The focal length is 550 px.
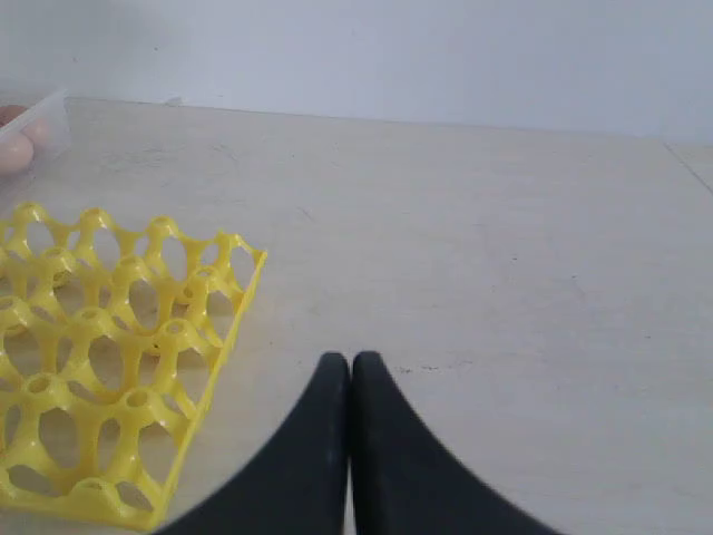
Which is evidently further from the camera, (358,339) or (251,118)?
(251,118)

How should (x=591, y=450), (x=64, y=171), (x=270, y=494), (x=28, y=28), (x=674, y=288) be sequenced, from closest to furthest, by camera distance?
(x=270, y=494) < (x=591, y=450) < (x=674, y=288) < (x=64, y=171) < (x=28, y=28)

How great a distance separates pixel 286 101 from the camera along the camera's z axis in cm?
65.7

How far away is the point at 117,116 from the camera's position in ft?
2.054

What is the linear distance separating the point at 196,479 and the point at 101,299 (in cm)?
15.5

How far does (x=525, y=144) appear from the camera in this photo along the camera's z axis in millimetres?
637

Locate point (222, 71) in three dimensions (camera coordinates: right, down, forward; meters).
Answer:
(-0.153, -0.200, 0.638)

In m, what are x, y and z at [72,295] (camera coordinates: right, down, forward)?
(-0.192, 0.035, 0.377)

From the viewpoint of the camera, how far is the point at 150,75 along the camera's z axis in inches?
25.32

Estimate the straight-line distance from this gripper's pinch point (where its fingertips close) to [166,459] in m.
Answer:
0.206

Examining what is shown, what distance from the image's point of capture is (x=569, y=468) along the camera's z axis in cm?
29.6

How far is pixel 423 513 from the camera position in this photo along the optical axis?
0.209 feet

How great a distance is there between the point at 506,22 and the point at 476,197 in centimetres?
20.5

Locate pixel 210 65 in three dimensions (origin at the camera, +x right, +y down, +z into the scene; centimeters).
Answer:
(-16.6, -20.6, 63.3)

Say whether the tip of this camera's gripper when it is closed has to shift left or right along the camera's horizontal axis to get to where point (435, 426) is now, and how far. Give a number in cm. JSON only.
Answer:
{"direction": "right", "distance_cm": 4.6}

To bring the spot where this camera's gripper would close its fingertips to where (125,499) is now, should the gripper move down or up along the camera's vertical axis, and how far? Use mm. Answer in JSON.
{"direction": "down", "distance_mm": 89}

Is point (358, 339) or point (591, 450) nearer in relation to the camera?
point (591, 450)

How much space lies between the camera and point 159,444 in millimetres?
291

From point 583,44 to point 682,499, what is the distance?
0.475 metres

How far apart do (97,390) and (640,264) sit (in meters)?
0.408

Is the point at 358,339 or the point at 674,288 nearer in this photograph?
the point at 358,339

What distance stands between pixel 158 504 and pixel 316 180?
344 millimetres

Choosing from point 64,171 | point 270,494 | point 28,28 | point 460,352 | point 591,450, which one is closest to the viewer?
point 270,494

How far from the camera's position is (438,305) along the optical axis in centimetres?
39.7

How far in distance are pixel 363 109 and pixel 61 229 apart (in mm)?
378

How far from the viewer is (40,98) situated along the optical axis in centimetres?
52.2

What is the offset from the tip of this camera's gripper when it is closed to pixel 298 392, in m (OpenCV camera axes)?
(-0.033, 0.056, 0.206)
